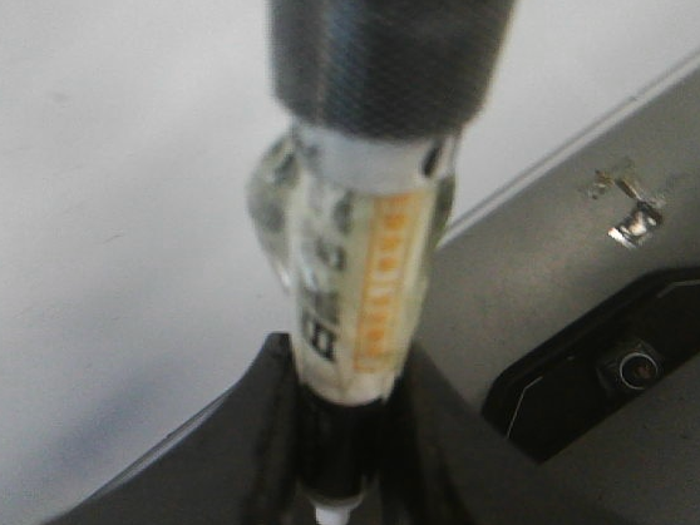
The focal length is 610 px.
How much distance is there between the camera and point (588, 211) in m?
1.05

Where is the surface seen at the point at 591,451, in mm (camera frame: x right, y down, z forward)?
(308, 241, 804)

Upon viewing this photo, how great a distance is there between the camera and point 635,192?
1046 mm

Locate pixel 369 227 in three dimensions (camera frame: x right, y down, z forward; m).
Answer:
(0.002, -0.004, 0.066)

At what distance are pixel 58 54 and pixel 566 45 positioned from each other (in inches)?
9.42

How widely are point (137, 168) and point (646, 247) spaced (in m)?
0.99

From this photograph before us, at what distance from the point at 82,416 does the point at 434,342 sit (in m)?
0.80

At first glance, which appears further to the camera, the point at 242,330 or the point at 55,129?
the point at 242,330

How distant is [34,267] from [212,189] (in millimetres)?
78

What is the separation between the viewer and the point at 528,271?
1.06 meters

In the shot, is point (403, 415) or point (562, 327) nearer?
point (403, 415)

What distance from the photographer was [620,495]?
70.9 centimetres

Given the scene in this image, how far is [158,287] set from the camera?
0.965 ft

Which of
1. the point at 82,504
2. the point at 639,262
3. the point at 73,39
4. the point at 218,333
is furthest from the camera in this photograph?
the point at 639,262

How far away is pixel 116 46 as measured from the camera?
8.01 inches

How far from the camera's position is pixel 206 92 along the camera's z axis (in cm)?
23.2

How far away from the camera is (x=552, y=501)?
7.0 centimetres

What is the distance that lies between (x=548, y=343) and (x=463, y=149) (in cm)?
78.5

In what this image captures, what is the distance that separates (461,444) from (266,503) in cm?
2.6

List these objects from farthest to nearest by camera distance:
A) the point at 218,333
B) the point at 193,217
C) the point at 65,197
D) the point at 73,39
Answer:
the point at 218,333
the point at 193,217
the point at 65,197
the point at 73,39

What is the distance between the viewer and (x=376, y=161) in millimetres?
59

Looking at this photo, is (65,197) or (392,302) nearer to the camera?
(392,302)

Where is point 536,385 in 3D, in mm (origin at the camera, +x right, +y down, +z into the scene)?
(286, 188, 959)
